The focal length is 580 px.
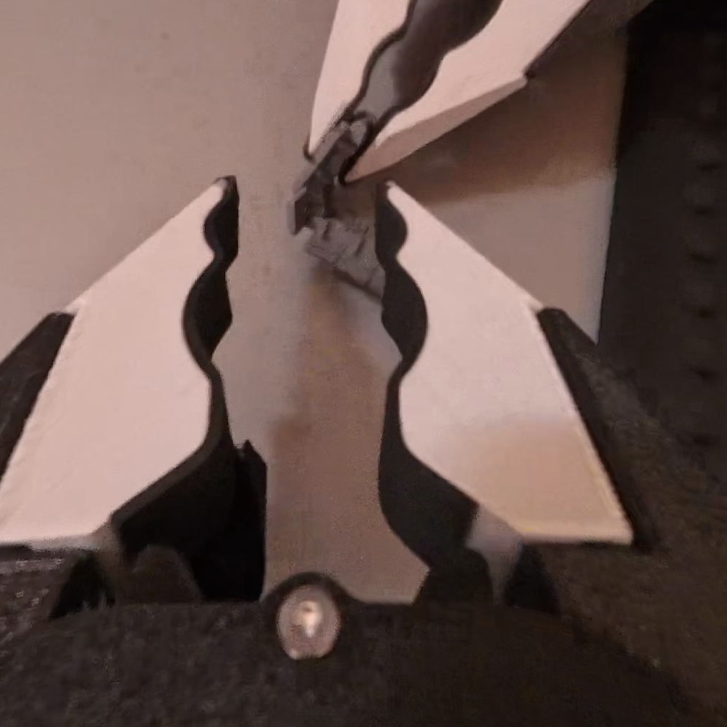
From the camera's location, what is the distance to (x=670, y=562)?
69 mm

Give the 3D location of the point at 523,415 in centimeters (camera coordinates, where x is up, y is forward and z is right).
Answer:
(-0.5, 8.1, 2.0)

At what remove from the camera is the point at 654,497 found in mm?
74

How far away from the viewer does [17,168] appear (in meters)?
0.183

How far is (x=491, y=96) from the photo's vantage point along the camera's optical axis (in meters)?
0.167

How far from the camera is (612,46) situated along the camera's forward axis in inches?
10.18

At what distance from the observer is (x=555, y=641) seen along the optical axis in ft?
0.190

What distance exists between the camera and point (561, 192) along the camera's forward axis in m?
0.233

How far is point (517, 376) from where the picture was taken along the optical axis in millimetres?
86

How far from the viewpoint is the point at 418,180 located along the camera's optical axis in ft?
0.718

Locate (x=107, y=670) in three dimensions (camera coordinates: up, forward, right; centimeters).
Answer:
(-2.4, 5.3, -2.2)
